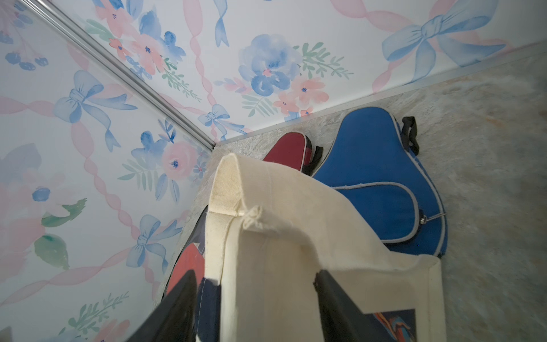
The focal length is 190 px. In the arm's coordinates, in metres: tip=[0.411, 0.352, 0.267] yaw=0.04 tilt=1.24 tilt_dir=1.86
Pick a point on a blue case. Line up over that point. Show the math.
Blue case: pixel (377, 172)
Where the gripper would land: (263, 280)
Error right in the picture ≈ 0.068 m
Error up in the picture ≈ 0.173 m
Picture right, in the arm's axes = (cos(yaw), sin(yaw)) = (cos(0.04), sin(0.04)) = (0.999, 0.040)
Picture up, in the arm's axes = (-sin(yaw), cos(yaw)) = (-0.040, 0.999)
Move = error right × picture right + error up × picture up = 0.068 × (0.999, 0.040) + 0.173 × (-0.040, 0.999) = (0.061, 0.176) m
New position = tip + move = (0.411, 0.352) + (0.061, 0.176) = (0.472, 0.528) m
Length of the move = √(0.061² + 0.176²) = 0.186 m
Lined up already (within 0.02 m)? 0.186 ≥ 0.02, so no
